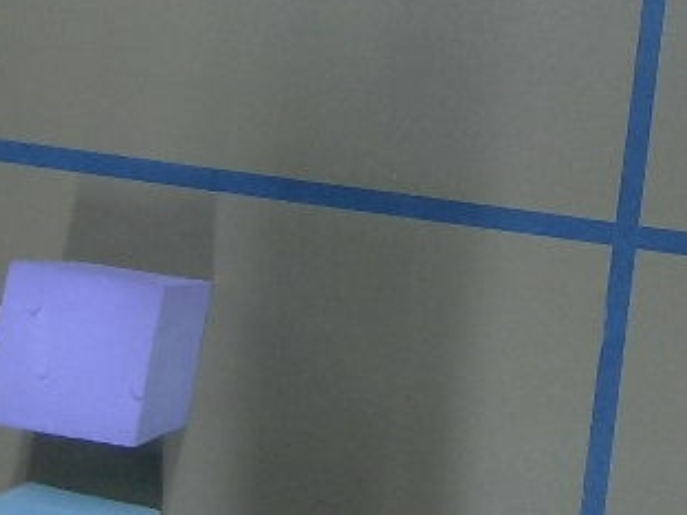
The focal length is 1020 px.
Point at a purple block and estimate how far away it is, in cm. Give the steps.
Location: (95, 353)
Opposite edges: (80, 436), (108, 267)
Size in the image = √((108 − 80)² + (436 − 267)²) = 171 px
Physical size ≈ 6.2 cm
Distance from the camera = focal length × physical size / size in the image = 1020 × 6.2 / 171 = 37.0 cm
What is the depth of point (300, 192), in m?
0.444
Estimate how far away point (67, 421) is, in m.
0.374
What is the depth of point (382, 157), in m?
0.445
